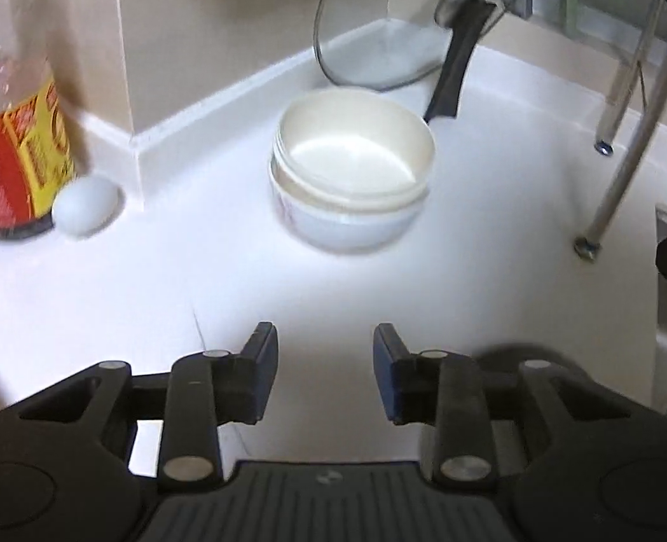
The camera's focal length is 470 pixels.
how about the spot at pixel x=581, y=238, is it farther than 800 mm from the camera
No.

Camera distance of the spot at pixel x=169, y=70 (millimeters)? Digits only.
350

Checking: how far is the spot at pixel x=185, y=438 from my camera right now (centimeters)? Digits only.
7.0

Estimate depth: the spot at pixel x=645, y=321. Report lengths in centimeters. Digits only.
35.7

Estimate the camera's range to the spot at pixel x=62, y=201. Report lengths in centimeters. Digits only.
32.4

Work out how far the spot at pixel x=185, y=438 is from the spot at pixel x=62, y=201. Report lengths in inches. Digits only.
12.8

